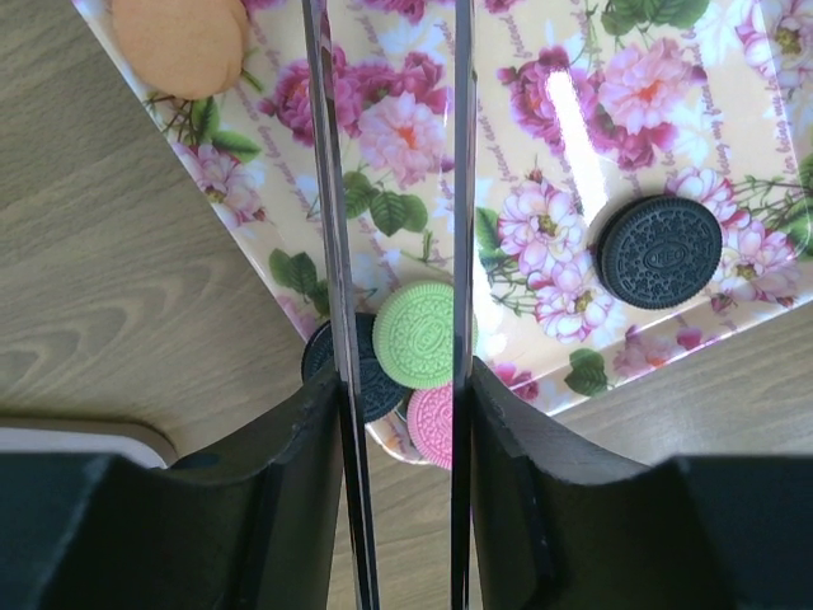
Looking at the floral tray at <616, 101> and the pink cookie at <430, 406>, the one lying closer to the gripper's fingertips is the pink cookie.
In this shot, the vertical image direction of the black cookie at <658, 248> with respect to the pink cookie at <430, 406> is up.
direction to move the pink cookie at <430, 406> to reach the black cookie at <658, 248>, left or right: right
